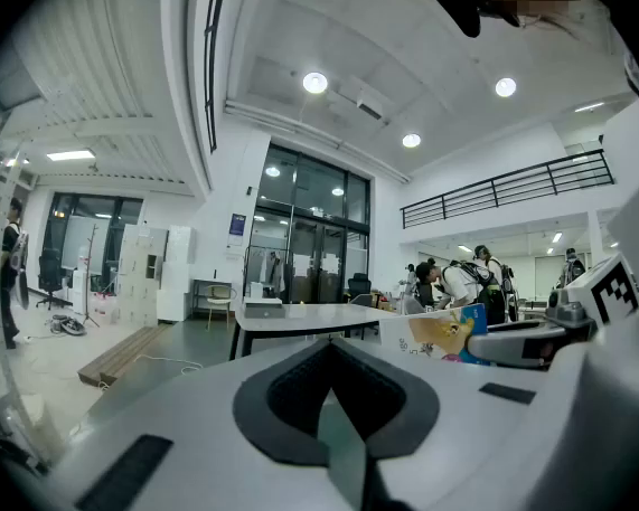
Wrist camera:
nearer the camera, the surface at [188, 234] or the surface at [243, 168]:
surface at [188, 234]
Distance (the surface at [347, 322], the surface at [313, 110]) (meters):
5.1
measured depth of the surface at [392, 240] (meters):
5.1
the surface at [282, 168] depth value (meters):
4.0
dist the surface at [179, 208] to the surface at [392, 240] (meters):
5.5
camera range to the surface at [347, 322] (meters):
1.0
the surface at [313, 110] depth (from camera) (meters):
3.7
